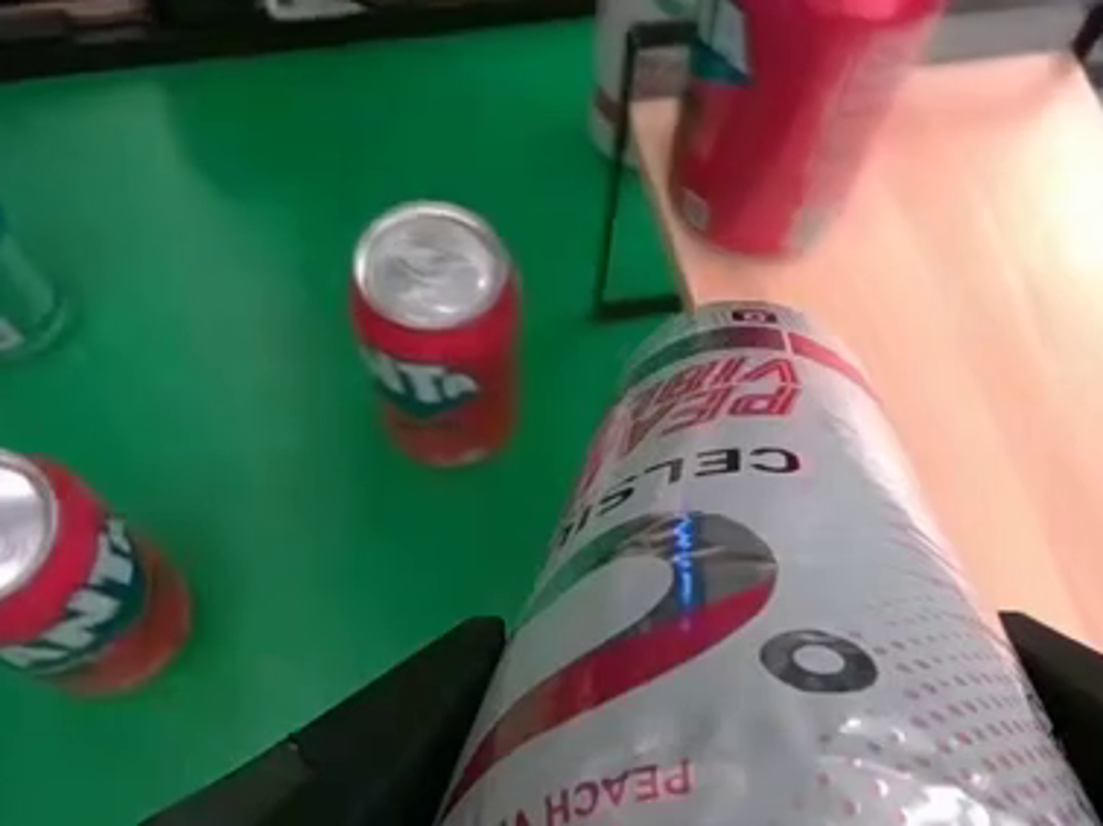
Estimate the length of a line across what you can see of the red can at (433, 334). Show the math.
True size ≈ 5.7 cm
Edges: (360, 334), (515, 334)
Apparent size = 515 - 360 = 155 px
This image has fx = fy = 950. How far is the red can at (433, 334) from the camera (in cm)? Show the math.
Depth = focal length · true size / apparent size = 950 · 5.7 / 155 = 34.9 cm
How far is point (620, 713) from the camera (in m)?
0.067
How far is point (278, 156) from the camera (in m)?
0.498
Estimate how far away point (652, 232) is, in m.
0.511
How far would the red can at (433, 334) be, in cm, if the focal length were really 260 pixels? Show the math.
Depth = focal length · true size / apparent size = 260 · 5.7 / 155 = 9.6 cm
